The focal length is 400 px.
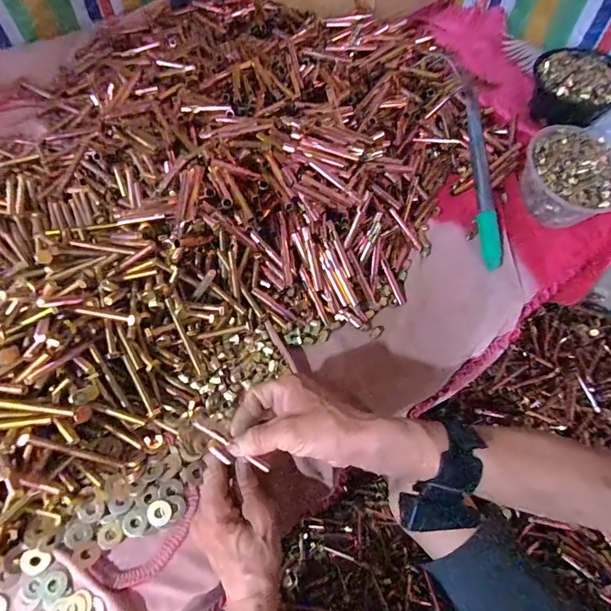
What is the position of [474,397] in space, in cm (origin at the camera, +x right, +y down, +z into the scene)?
(36.3, 19.8, 85.2)

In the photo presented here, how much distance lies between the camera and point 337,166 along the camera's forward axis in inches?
21.12

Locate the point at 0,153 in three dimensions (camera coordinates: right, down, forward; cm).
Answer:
(-48.4, -24.0, 64.1)

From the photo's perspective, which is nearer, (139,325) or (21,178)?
(139,325)

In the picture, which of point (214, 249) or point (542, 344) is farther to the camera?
point (542, 344)

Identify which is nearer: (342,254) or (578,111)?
(342,254)

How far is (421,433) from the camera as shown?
0.348 metres

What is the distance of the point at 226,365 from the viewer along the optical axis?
501 mm

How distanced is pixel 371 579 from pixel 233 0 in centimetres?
122.0

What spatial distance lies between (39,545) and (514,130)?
901mm

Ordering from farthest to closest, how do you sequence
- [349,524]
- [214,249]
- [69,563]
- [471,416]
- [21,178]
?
[471,416], [349,524], [21,178], [214,249], [69,563]

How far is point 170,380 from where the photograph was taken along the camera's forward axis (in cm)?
48.0

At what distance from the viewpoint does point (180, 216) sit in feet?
1.601

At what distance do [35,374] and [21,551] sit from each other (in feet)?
0.570

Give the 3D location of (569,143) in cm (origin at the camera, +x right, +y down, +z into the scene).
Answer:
(39.8, -24.4, 60.1)

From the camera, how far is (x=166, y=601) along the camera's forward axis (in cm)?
38.9

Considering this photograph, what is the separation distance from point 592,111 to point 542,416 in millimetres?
579

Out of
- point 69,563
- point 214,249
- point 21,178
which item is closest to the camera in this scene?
point 69,563

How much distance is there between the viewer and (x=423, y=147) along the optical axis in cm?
68.1

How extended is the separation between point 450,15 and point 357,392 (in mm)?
811

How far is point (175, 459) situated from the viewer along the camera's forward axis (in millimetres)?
444

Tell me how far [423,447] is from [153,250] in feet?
1.226

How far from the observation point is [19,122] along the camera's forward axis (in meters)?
0.705
